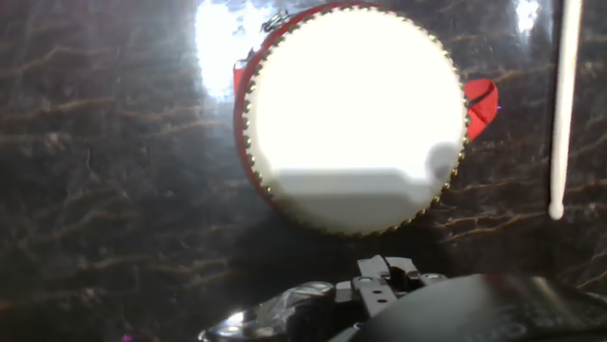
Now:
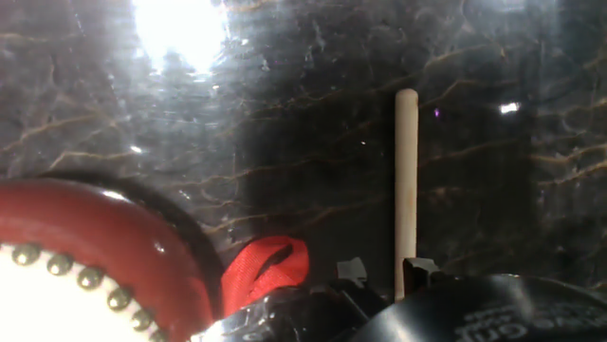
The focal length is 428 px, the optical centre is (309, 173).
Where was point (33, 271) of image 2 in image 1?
[404, 25]
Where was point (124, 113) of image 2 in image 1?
out of view
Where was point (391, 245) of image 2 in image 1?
[551, 103]
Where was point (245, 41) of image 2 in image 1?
out of view
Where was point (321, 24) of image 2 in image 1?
out of view
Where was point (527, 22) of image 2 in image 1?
out of view
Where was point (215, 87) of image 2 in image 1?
out of view
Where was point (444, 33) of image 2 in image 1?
out of view
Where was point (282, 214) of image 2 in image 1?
[477, 72]
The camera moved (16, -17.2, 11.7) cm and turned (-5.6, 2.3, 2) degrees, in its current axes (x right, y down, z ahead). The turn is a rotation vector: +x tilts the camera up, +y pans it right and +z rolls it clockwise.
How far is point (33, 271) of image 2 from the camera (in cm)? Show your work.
Match in image 1: (404, 25)
Lens distortion: small
Corrected for the turn = (404, 25) rotated by (5.6, -2.3, -2) degrees = (383, -25)
Parallax in x = 383 - 33 = 350 px
Pixels from centre = 383 - 309 = 74 px
Depth = (focal length × move right - pixels from centre × move ahead) / parallax = (428 × 16 - 74 × 11.7) / 350 = (6848 - 865.8) / 350 = 5982.2 / 350 = 17.1 cm
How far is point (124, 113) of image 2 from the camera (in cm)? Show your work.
Match in image 1: out of view, so can't triangulate
Depth by eye ≈ 26.6 cm
